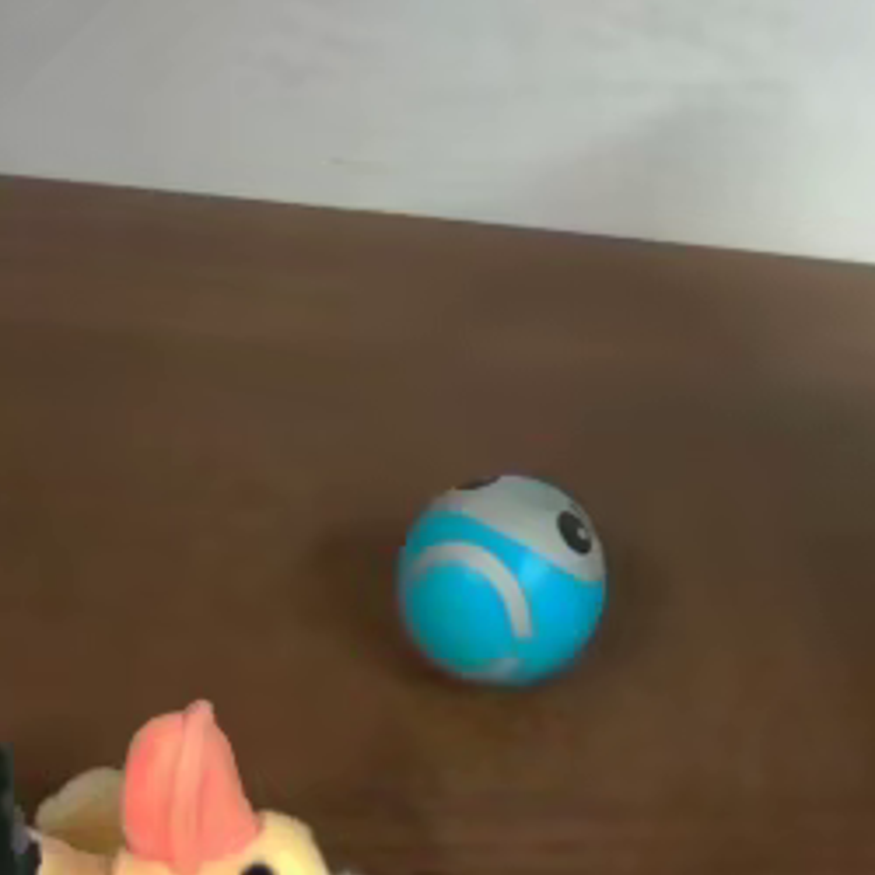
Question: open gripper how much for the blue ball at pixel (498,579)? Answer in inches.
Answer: about 2.2in

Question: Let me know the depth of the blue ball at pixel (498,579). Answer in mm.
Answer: about 297mm

